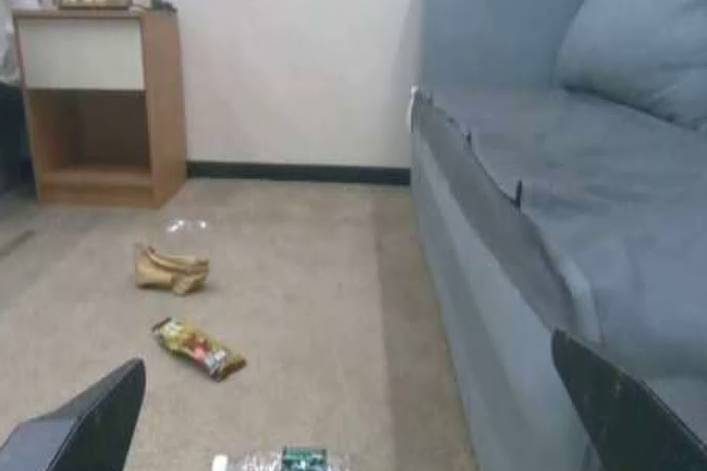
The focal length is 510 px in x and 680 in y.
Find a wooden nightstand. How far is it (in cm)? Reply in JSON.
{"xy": [100, 70], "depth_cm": 148.7}
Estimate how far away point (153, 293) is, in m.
1.142
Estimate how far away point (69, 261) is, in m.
1.282
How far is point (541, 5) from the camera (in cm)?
147.3
